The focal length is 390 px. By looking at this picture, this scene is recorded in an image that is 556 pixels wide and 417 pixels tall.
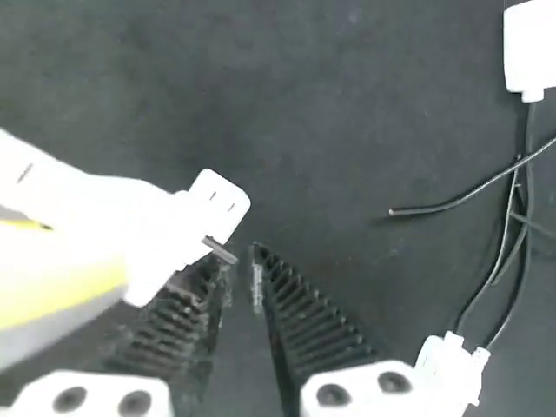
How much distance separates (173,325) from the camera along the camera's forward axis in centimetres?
9.2

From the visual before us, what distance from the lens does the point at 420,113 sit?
0.242m

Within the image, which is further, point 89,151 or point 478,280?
point 478,280

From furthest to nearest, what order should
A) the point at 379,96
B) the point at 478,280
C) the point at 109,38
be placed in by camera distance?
the point at 478,280 > the point at 379,96 > the point at 109,38

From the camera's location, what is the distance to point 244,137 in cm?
22.6

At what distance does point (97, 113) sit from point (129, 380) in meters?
0.174

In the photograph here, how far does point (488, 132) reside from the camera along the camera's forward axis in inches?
9.93

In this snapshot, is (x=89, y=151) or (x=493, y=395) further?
(x=493, y=395)

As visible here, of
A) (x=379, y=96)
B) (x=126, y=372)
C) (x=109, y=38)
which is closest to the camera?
(x=126, y=372)

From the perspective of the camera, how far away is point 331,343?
90 millimetres

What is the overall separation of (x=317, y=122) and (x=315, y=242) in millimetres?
74

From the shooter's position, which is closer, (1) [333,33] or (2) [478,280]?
(1) [333,33]

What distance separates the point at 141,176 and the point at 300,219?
3.78 inches

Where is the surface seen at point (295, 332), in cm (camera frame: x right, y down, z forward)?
(0.5, 3.1, 9.4)

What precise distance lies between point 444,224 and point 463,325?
0.253 ft

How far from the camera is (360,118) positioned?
0.235m

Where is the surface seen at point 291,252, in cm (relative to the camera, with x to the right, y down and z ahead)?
(1.1, 3.1, 24.5)

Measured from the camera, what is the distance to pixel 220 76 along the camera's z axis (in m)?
0.217

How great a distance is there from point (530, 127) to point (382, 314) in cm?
15.5

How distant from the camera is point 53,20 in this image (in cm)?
19.8

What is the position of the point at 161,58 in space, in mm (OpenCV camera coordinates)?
(-59, -77, 210)

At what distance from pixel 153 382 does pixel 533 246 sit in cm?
28.8

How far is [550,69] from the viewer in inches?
9.20
